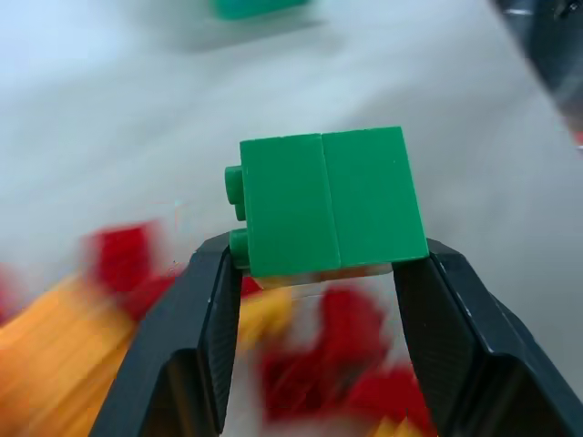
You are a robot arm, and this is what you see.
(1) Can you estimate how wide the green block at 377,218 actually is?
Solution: 0.02 meters wide.
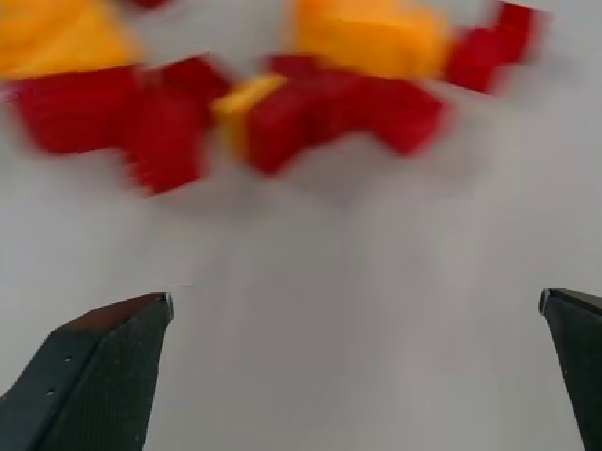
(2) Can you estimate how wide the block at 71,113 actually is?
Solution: 0.05 meters wide.
